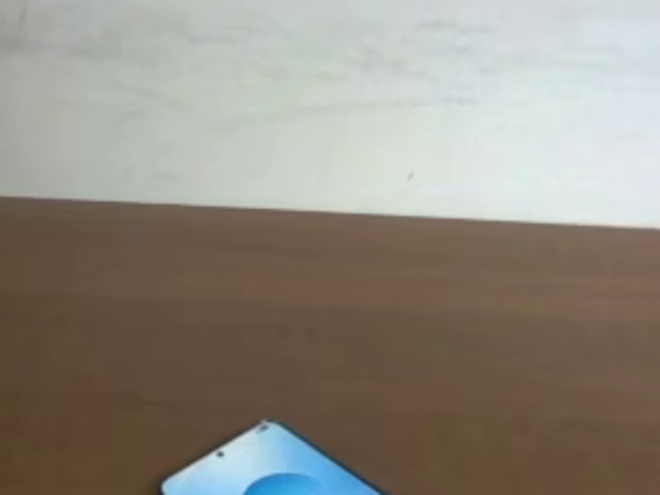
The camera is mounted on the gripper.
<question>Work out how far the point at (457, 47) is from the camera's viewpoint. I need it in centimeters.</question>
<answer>58.8 cm</answer>
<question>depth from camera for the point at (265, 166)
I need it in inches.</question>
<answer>24.0 in</answer>
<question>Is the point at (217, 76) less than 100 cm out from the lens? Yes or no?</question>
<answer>yes</answer>
